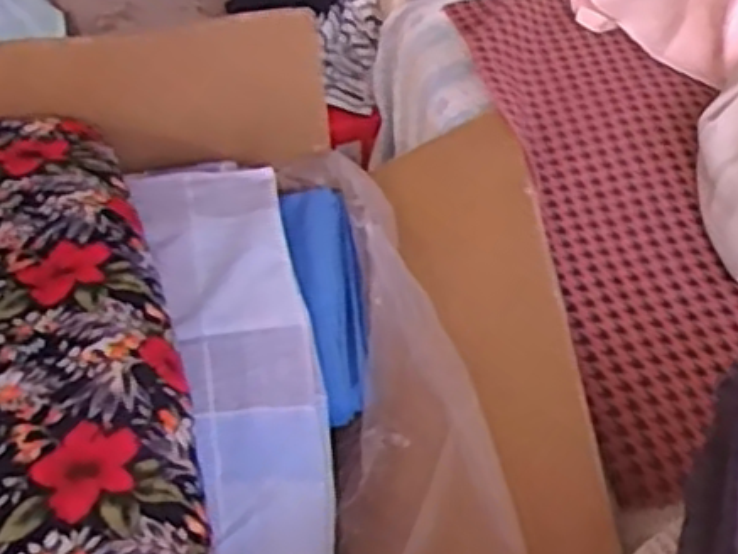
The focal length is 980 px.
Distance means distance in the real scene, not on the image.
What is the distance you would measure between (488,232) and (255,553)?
12.04 inches

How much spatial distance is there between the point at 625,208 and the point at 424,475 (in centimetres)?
28.3

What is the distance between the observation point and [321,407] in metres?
0.673

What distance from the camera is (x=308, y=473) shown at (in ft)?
2.062

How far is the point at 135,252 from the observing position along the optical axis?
26.49 inches

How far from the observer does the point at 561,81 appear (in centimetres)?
88.9

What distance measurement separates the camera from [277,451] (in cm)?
63.6

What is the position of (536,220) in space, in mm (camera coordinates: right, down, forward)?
(130, -44, 741)

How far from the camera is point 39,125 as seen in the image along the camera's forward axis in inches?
32.62

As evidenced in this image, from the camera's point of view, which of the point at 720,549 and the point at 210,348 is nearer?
the point at 720,549

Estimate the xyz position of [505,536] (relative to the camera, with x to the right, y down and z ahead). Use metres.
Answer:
(0.086, 0.159, 0.594)

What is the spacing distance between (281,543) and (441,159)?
388mm

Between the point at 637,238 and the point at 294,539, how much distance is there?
353mm

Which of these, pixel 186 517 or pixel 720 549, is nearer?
pixel 720 549

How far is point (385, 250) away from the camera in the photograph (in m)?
0.764

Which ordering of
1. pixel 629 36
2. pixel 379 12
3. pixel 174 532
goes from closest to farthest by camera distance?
1. pixel 174 532
2. pixel 629 36
3. pixel 379 12

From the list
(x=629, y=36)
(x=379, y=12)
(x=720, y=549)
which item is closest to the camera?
(x=720, y=549)

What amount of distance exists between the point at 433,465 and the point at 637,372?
0.157 metres

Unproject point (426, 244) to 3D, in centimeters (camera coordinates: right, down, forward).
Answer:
(5.0, -2.7, 80.7)

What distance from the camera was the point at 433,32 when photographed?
3.326ft

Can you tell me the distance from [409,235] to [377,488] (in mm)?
241

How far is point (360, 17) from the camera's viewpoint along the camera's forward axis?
3.846ft
